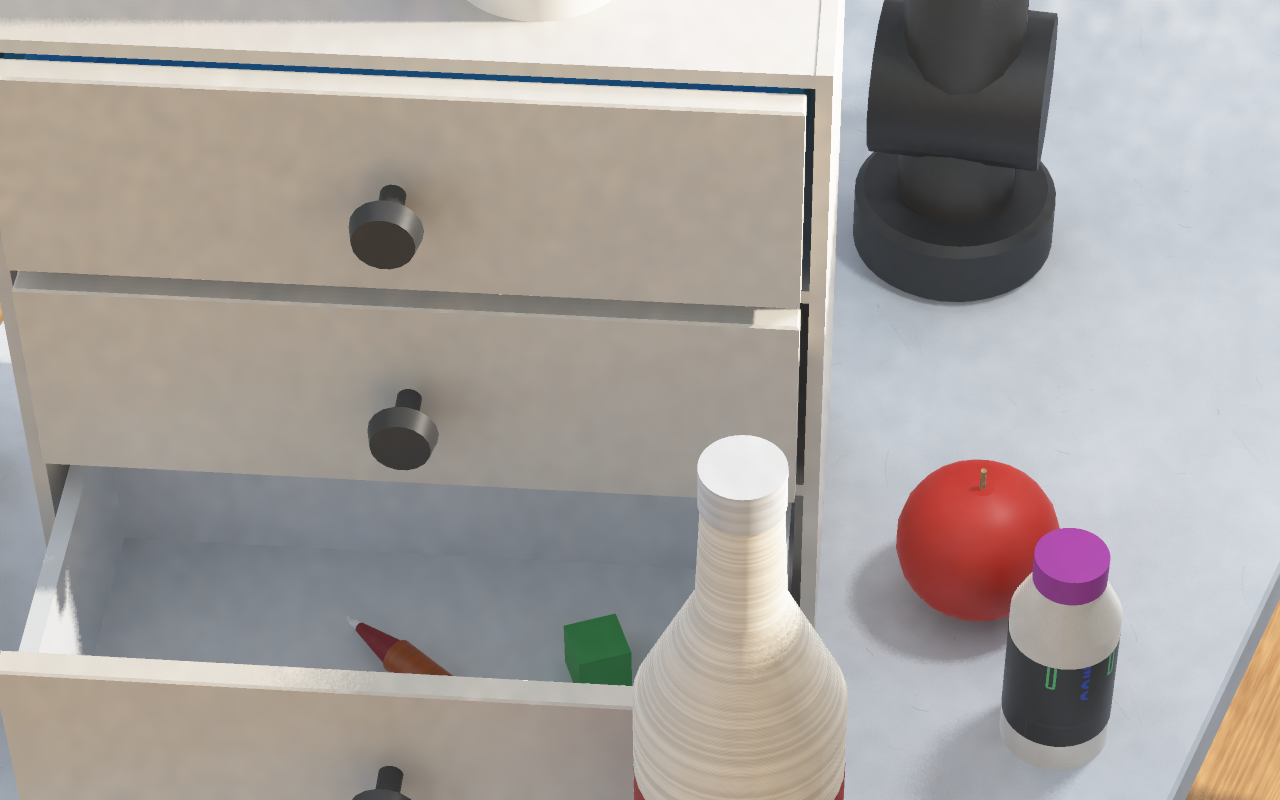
The point at (1056, 415) sits 5.3 feet from the camera.
The 3D distance between the point at (1042, 138) and the bottle at (1061, 654) comes to 1.0 feet.
By my estimate, the point at (461, 194) is 4.3 feet from the camera.
distance from the cube at (598, 652) to the point at (1056, 415) is roughly 0.9 feet
The range from the camera to the cube at (598, 652) is 4.8 feet.
From the viewpoint of this photo, the bottle at (1061, 654) is 4.6 feet away.
